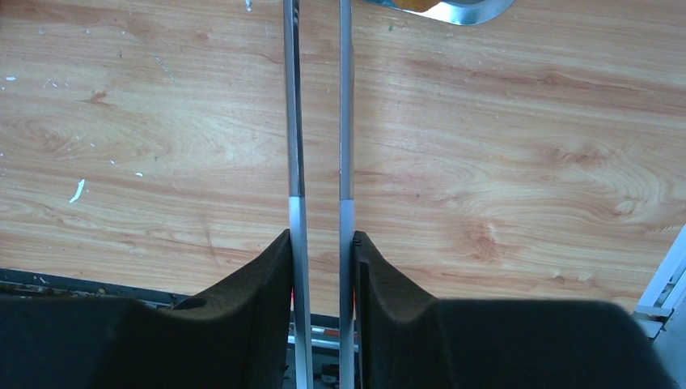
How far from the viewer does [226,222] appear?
0.332 metres

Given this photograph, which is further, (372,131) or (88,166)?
(88,166)

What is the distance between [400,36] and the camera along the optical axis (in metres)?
0.252

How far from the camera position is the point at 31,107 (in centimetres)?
30.1

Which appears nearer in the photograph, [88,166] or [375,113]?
[375,113]

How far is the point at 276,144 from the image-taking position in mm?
295

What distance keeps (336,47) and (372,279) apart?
0.699 ft

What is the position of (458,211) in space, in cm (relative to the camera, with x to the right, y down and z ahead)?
(10.4, 1.6, 30.5)

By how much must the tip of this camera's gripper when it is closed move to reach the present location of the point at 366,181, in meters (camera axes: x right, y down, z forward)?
(0.029, -0.029, 0.152)

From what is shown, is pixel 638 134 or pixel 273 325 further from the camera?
pixel 638 134

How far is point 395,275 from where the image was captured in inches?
3.73

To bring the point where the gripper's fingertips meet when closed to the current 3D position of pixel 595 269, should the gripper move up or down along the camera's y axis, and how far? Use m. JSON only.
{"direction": "down", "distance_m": 0.051}

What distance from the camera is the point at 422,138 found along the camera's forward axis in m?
0.281

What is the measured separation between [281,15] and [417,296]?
9.43 inches

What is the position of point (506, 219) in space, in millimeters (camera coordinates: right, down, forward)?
(146, 24, 304)

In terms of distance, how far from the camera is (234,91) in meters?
0.280

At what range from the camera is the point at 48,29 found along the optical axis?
0.272 meters

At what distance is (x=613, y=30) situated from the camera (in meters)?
0.238

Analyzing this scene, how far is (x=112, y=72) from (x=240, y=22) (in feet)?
0.390

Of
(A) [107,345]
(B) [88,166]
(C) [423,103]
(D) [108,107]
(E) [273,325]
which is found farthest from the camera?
(B) [88,166]

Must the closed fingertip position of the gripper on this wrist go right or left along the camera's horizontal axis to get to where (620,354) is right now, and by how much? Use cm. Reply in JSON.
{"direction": "right", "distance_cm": 3.1}

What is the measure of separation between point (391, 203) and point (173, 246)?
0.728ft

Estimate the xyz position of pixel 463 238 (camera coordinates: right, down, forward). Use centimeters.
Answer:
(11.3, 4.2, 31.6)

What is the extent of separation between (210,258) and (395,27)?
0.891ft

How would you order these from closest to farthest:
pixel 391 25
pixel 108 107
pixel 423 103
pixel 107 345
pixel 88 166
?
1. pixel 107 345
2. pixel 391 25
3. pixel 423 103
4. pixel 108 107
5. pixel 88 166

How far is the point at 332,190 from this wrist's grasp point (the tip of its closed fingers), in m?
0.160

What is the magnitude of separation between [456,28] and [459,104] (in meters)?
0.054
